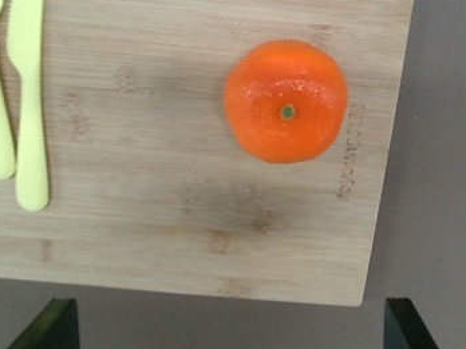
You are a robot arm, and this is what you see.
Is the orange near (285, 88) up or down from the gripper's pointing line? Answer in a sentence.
In the gripper's own frame, pointing straight at the orange near (285, 88) requires the gripper to move up.

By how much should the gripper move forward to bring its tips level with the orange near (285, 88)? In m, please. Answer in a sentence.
For the fingertips to be even with the orange near (285, 88), the arm must advance 0.129 meters.

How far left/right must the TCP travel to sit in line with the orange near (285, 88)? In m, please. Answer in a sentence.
Laterally, the orange near (285, 88) lies away from the gripper tips by 0.021 meters right.

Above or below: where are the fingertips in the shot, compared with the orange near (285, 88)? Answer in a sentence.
In the shot, the fingertips are below the orange near (285, 88).

